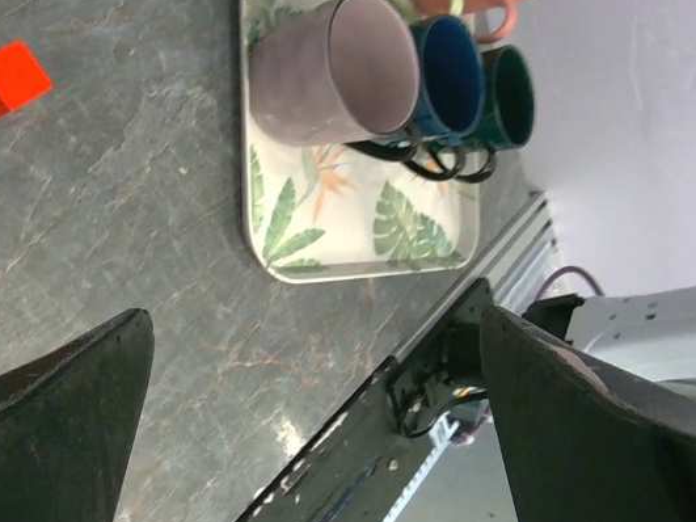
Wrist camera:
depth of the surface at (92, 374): 108 mm
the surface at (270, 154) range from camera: 398 mm
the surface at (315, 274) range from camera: 422 mm
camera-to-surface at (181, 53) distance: 347 mm
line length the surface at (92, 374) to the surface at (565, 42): 684 mm
